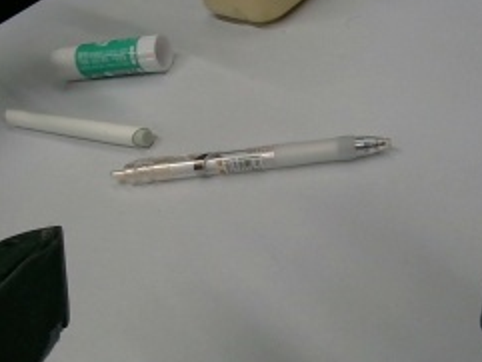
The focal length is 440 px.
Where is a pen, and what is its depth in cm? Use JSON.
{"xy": [343, 149], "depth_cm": 20.3}
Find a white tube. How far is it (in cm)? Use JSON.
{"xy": [101, 133], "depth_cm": 27.2}
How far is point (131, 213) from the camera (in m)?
0.231
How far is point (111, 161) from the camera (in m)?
0.265
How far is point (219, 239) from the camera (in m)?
0.201
